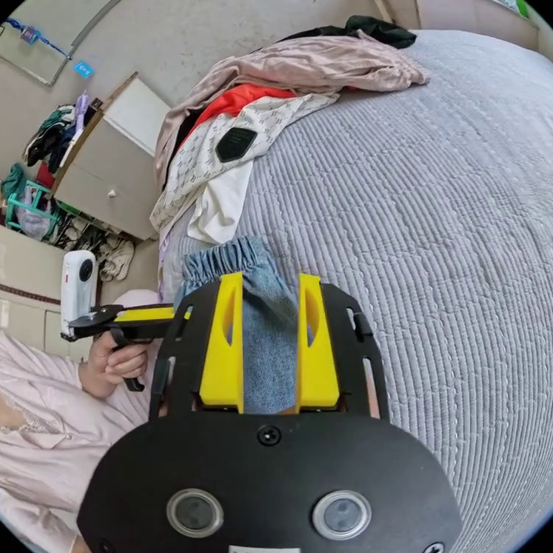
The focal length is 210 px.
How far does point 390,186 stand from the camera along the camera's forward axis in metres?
0.198

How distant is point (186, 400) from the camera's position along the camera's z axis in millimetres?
56

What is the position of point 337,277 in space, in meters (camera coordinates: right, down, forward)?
(0.059, 0.001, 0.196)

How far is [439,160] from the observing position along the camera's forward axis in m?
0.179

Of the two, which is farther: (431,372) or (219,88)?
(219,88)

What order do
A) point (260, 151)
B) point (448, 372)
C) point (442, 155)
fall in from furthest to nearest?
point (260, 151), point (442, 155), point (448, 372)

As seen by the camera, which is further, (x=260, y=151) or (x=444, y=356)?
(x=260, y=151)

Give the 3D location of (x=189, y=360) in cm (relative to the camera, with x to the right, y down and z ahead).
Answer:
(-3.2, 3.0, 6.9)

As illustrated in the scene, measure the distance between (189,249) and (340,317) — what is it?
0.254 meters

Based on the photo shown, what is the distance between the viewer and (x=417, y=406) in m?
0.137

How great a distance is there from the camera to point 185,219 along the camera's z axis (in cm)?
31.8

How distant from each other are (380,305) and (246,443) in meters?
0.167

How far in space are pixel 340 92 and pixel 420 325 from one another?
377mm

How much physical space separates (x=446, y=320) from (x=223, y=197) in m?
0.288

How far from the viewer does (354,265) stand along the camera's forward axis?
0.193 meters

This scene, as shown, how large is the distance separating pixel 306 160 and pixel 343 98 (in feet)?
0.525

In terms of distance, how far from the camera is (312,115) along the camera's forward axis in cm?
27.2

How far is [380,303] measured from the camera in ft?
0.575

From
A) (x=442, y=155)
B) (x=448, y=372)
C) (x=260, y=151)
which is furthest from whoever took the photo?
(x=260, y=151)

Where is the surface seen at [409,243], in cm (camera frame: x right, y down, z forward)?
(12.9, -3.1, 17.7)

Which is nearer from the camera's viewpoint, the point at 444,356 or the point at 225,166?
the point at 444,356

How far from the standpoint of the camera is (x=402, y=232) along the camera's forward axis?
182mm

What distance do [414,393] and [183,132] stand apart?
0.529 m
